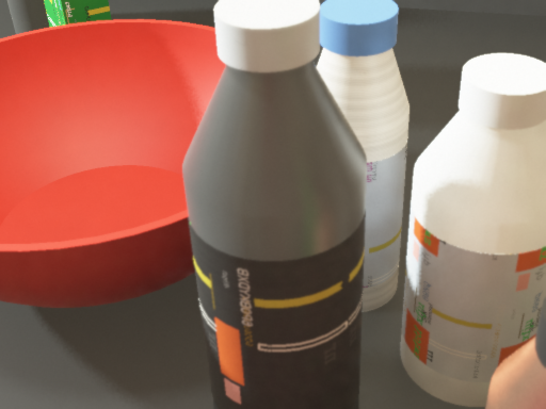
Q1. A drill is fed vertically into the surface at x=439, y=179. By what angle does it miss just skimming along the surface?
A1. 30°.

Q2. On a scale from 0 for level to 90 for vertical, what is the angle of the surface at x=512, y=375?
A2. 63°.

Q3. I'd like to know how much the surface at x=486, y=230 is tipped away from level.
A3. 90°.

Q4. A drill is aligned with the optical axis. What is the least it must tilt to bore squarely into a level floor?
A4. 54°.

